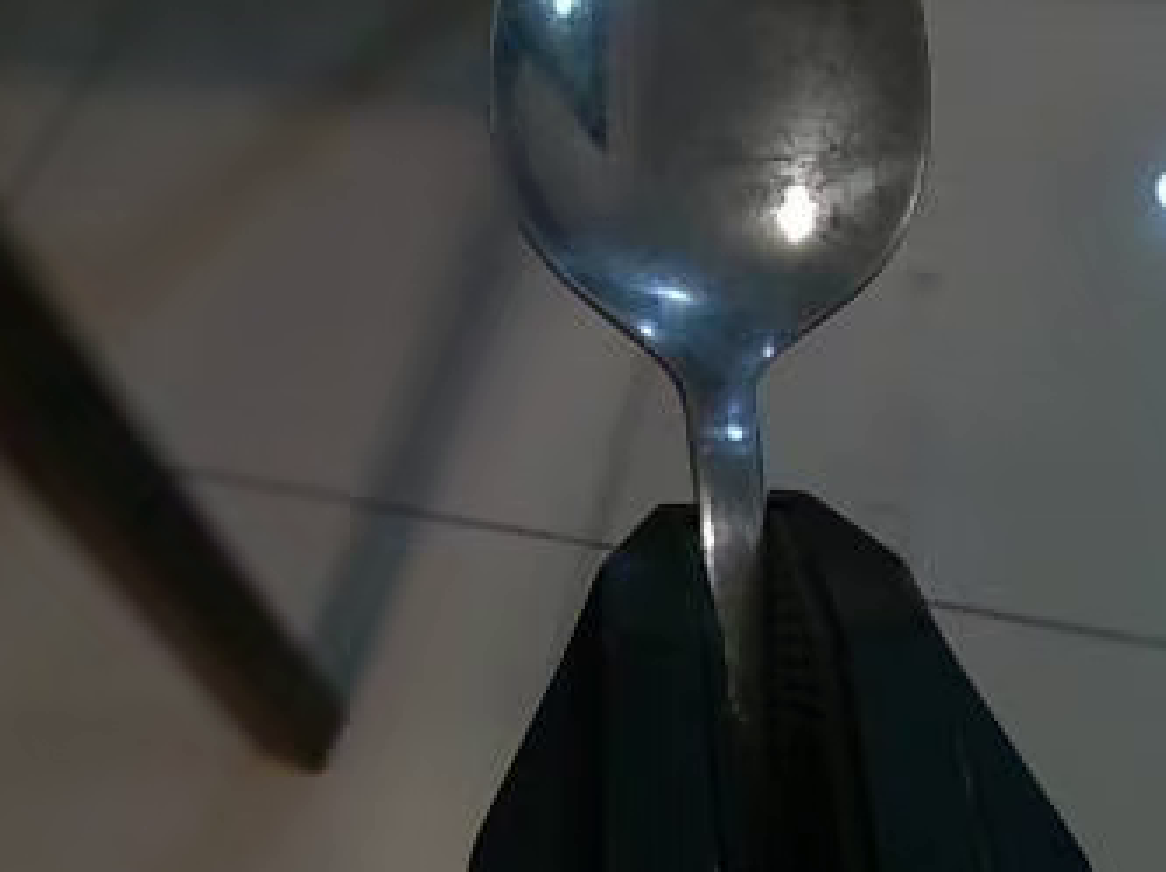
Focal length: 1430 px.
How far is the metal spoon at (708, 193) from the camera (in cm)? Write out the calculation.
Real span ≈ 3.6 cm
Edge pixels: (516, 203), (921, 184)
Span in the image = √((921 − 516)² + (203 − 184)²) = 405 px
Depth = focal length × real span ÷ span in the image = 1430 × 3.6 ÷ 405 = 12.7 cm
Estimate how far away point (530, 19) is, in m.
0.126
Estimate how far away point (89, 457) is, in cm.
53.9
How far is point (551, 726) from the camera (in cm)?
8.7
